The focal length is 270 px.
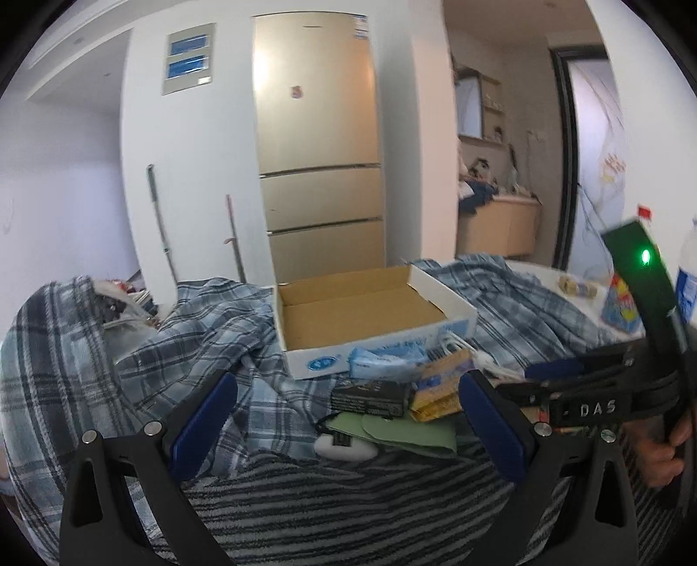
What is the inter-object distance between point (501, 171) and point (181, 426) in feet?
7.996

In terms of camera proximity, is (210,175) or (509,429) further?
(210,175)

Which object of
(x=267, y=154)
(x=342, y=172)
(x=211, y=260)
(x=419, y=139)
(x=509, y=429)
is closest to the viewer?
(x=509, y=429)

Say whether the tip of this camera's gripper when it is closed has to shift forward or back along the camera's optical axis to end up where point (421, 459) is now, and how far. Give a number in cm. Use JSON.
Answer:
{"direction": "forward", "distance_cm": 3.1}

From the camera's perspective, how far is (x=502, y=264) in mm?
499

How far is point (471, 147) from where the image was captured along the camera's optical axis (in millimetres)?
1658

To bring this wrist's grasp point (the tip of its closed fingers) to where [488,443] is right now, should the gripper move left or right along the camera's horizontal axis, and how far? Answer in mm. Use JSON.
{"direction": "right", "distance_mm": 50}

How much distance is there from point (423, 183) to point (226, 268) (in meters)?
1.279

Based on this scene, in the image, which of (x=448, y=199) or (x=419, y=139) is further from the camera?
(x=448, y=199)

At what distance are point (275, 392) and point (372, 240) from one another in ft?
3.498

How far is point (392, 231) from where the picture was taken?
1713 millimetres

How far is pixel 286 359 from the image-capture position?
260 millimetres

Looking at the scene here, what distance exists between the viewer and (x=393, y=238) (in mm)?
1730

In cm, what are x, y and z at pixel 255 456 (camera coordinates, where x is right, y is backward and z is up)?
(-6.5, -15.6, -11.5)

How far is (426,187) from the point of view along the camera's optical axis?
4.193ft

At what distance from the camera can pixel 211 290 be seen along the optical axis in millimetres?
422

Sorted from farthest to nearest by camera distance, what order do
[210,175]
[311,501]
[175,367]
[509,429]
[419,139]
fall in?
[210,175] → [419,139] → [175,367] → [311,501] → [509,429]

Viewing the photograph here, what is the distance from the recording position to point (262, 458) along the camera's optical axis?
0.504ft

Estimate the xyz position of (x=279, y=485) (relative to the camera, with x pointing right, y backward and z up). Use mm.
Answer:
(-44, -134, -122)

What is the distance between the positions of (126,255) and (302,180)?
3.144m

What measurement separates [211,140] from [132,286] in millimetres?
2374

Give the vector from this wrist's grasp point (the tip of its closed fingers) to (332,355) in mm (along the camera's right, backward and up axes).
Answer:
(-16, -141, -29)

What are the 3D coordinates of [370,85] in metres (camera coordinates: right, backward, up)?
(0.097, -0.923, 0.925)

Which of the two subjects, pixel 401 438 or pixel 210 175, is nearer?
pixel 401 438

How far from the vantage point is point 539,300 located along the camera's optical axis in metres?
0.354

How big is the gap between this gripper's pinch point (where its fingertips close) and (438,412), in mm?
113

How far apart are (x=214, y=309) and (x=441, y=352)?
1.107 feet
